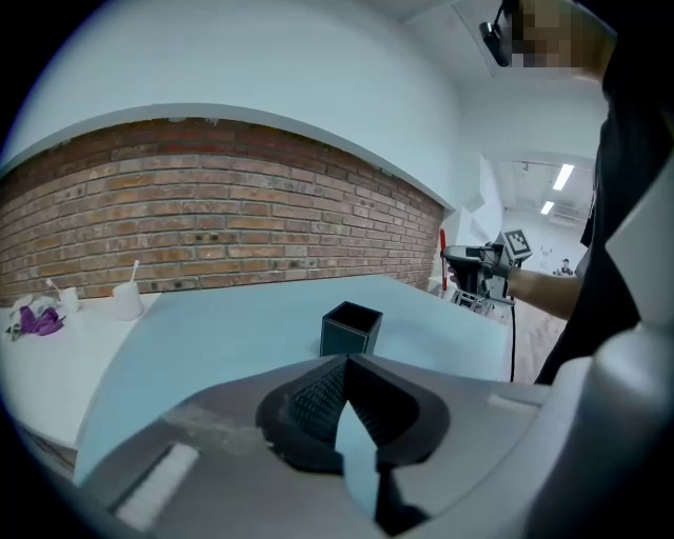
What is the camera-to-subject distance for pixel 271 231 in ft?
2.023

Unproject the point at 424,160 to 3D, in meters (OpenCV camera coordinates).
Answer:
(0.546, -0.702, 0.805)

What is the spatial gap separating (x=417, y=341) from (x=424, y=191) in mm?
1026

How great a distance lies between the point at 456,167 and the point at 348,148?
1129 mm

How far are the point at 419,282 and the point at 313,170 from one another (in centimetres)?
127.8

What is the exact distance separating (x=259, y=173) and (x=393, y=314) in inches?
28.66

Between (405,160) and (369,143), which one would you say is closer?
(369,143)

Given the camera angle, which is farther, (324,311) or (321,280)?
(321,280)

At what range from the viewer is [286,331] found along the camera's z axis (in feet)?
1.242

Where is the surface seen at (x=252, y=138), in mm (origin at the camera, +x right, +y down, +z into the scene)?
(-330, -516, 460)

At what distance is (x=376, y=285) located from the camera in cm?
80.7

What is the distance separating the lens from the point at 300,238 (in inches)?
27.33

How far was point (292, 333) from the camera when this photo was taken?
37.4 centimetres

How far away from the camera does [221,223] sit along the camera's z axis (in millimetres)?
504

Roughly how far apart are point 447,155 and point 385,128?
2.367 ft

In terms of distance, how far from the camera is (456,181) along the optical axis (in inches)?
42.91

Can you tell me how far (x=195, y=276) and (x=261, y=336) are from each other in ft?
1.367

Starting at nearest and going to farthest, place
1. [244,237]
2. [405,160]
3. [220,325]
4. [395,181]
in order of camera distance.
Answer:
[220,325], [244,237], [405,160], [395,181]

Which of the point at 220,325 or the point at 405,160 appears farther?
the point at 405,160

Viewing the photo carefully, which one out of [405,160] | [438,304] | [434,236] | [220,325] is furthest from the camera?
[434,236]

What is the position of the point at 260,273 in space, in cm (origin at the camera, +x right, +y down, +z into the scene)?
(-32.8, 0.5, 63.6)

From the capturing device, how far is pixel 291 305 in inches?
20.05

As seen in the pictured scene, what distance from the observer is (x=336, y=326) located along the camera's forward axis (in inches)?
10.14
